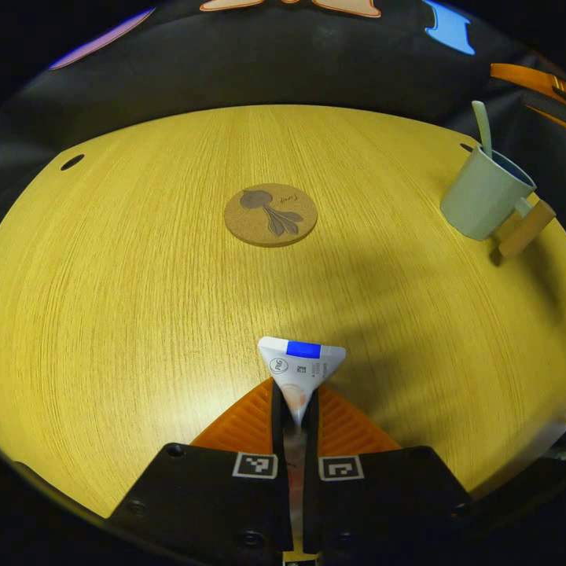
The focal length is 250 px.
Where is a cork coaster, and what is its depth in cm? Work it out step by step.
Pixel: (270, 213)
Endpoints: (224, 215), (317, 215)
Size in the image = 317 - 224 = 93 px
True size: about 8.2 cm
Distance from the camera = focal length * true size / size in the image = 250 * 8.2 / 93 = 22.0 cm
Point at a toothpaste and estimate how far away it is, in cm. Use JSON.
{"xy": [302, 362], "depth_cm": 12.8}
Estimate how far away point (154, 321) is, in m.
0.157
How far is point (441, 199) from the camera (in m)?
0.257
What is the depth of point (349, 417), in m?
0.104
